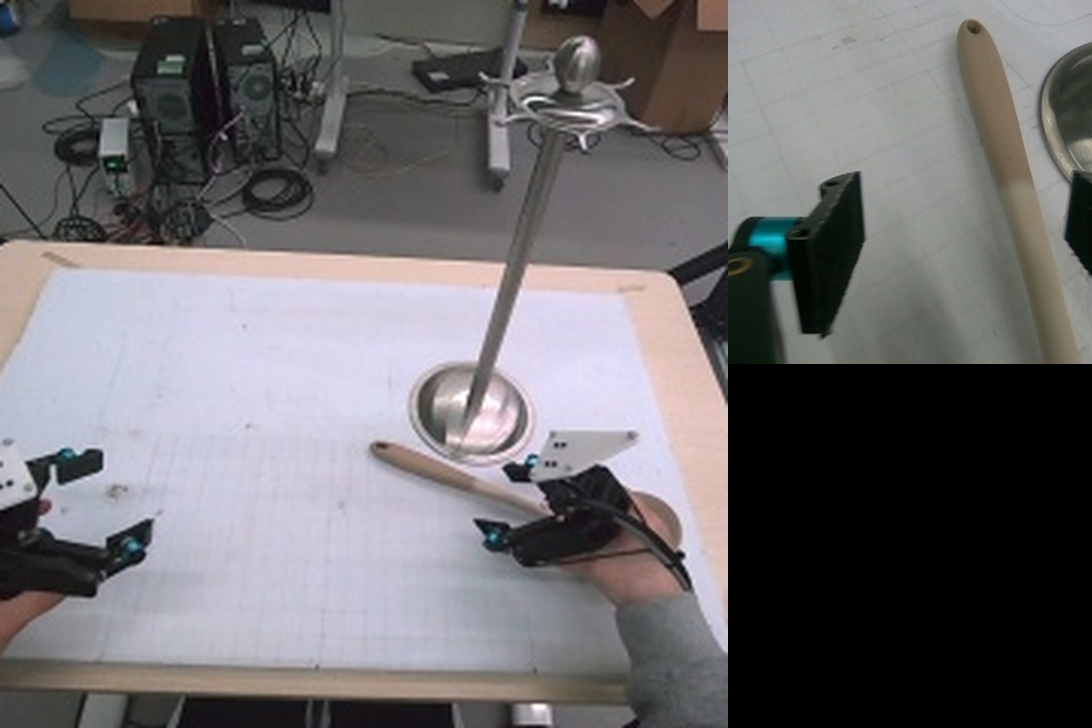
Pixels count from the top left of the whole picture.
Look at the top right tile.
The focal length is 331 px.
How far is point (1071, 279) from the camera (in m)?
0.142
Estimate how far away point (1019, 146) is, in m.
0.167
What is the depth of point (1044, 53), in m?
0.210
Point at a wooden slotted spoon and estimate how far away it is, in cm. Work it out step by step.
Location: (1007, 182)
Opposite edges: (999, 198), (1034, 188)
Span in the image = sqrt((1034 - 999)**2 + (198 - 188)**2) = 36 px
Physical span ~ 1.8 cm
Distance = focal length * physical span / span in the image = 331 * 1.8 / 36 = 16.6 cm
